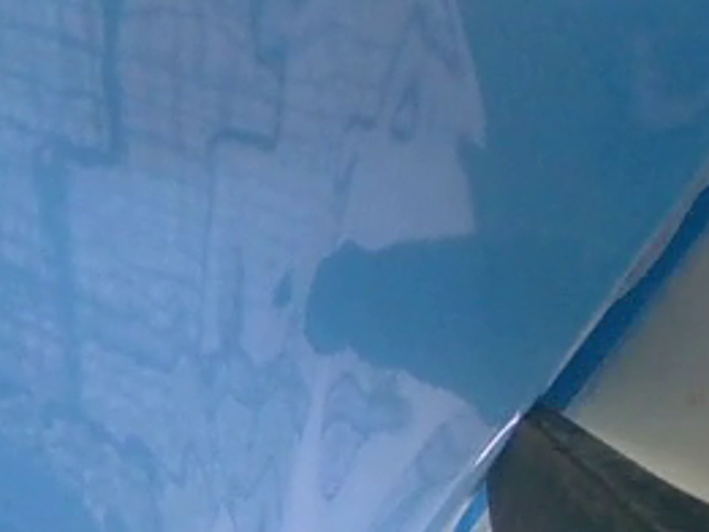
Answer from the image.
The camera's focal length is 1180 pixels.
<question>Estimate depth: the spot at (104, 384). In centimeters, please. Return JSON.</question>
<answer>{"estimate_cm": 17.8}</answer>
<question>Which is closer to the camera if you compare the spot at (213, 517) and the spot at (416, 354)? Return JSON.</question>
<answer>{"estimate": "spot at (416, 354)"}</answer>
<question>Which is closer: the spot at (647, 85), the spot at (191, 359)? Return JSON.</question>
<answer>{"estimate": "spot at (647, 85)"}</answer>
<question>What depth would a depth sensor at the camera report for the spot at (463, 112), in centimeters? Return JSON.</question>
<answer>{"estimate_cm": 13.3}</answer>
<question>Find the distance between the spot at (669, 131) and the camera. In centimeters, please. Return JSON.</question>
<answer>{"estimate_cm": 12.2}</answer>
